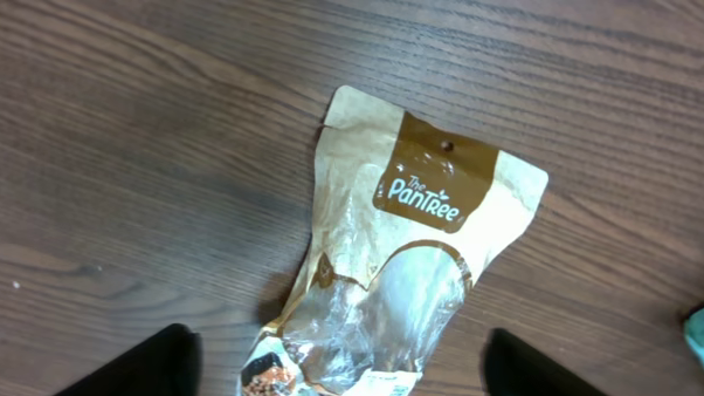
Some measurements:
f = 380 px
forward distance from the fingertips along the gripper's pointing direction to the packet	14 cm
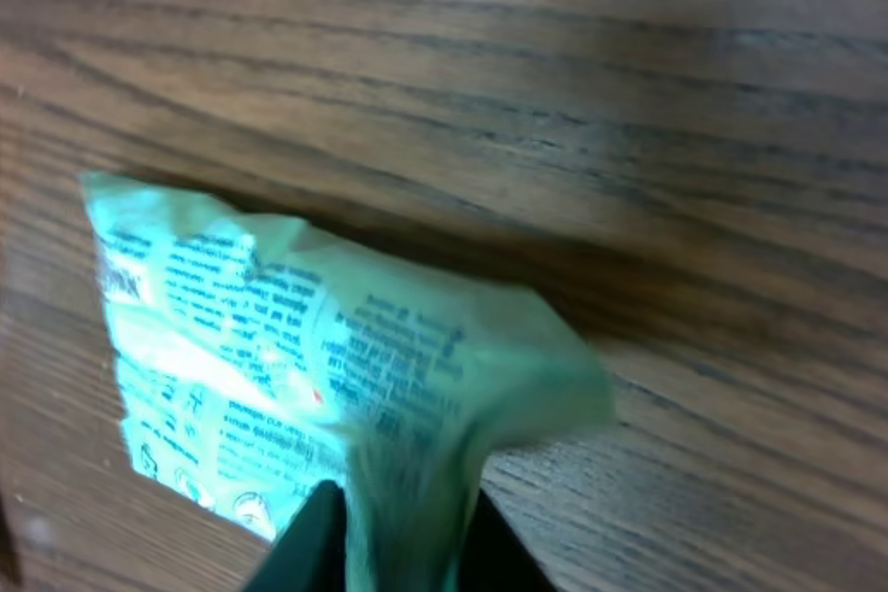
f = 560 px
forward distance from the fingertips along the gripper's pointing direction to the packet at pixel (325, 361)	2 cm
